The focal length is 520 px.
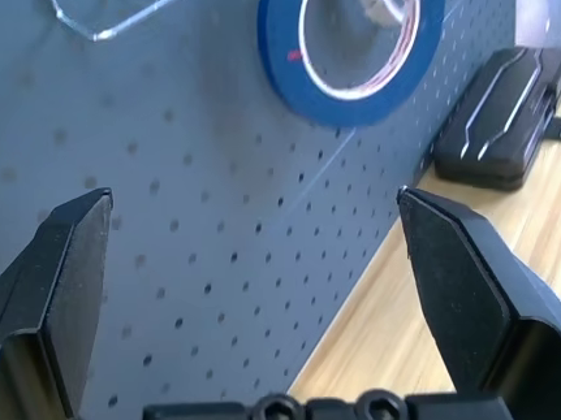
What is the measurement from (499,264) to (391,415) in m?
0.042

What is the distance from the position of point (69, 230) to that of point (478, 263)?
7.7 cm

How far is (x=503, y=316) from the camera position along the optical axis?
3.46 inches

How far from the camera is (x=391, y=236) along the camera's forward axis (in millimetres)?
486

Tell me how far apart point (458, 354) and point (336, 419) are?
49 millimetres

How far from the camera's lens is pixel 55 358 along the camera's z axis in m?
0.080

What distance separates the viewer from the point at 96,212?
112 millimetres

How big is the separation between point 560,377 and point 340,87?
30.3 centimetres

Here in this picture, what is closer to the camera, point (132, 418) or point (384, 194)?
point (132, 418)

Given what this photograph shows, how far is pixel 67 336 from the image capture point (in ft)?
0.285

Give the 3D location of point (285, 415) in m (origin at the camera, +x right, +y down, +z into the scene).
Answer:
(0.001, 0.026, 0.065)

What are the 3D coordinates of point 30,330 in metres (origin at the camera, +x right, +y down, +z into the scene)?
(-0.037, 0.018, 0.075)

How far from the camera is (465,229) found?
0.343 feet

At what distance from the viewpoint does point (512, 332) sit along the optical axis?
0.087m

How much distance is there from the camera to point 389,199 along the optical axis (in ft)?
1.580

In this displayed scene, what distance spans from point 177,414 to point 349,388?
0.332m

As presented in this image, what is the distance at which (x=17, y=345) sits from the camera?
0.245 ft

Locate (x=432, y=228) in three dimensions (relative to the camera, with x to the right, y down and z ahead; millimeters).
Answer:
(33, 4, 116)
